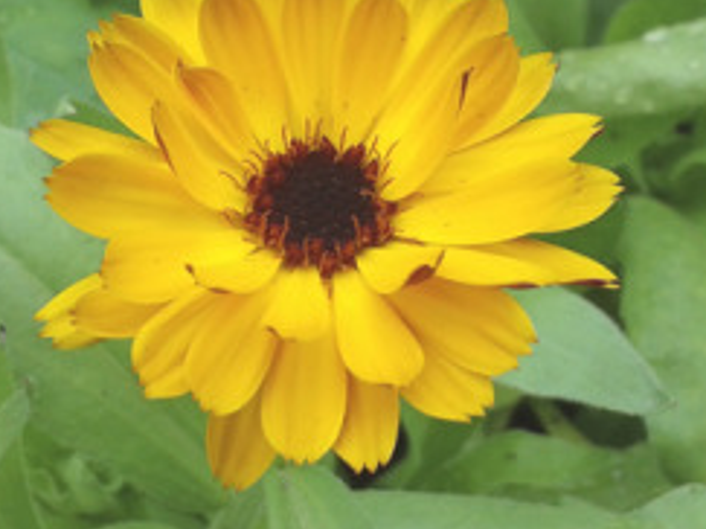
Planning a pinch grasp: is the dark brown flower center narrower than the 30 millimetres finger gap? yes
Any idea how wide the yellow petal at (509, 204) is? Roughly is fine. 7 millimetres
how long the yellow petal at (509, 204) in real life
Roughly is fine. 23 millimetres
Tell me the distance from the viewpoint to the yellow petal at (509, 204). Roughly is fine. 229 millimetres
